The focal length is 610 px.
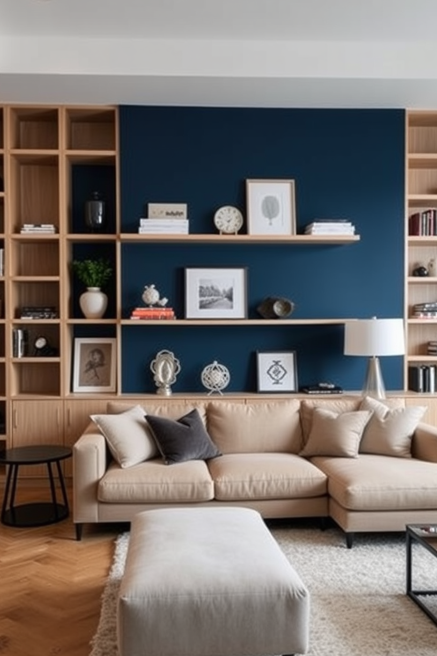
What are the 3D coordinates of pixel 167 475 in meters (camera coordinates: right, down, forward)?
(-0.30, 0.88, 3.65)

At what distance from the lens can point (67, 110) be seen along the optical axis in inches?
192

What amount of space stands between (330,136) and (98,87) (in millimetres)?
1879

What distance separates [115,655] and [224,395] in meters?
2.62

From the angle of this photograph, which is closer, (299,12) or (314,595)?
(314,595)

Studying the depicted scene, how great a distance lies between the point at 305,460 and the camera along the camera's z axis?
13.2ft

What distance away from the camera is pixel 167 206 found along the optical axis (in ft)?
16.2

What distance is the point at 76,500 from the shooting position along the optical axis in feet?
12.0

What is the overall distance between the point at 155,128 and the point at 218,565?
12.1ft

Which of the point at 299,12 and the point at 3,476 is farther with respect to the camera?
the point at 3,476

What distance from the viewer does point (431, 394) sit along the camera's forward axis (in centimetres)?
484

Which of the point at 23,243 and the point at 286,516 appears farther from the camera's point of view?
the point at 23,243

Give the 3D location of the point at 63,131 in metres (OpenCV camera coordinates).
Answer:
(-1.21, -1.54, 4.87)

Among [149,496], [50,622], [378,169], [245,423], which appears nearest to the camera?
[50,622]

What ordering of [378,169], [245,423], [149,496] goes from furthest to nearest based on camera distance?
[378,169] > [245,423] > [149,496]

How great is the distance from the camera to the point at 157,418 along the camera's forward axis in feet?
13.1

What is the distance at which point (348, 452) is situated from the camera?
13.1ft

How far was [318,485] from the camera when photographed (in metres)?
3.71

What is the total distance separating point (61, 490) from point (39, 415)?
0.60 metres

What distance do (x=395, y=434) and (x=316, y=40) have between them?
277 cm

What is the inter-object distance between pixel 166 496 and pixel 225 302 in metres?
1.90

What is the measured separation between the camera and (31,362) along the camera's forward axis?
4.97m

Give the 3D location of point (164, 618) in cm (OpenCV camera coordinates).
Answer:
(-19, 103, 216)
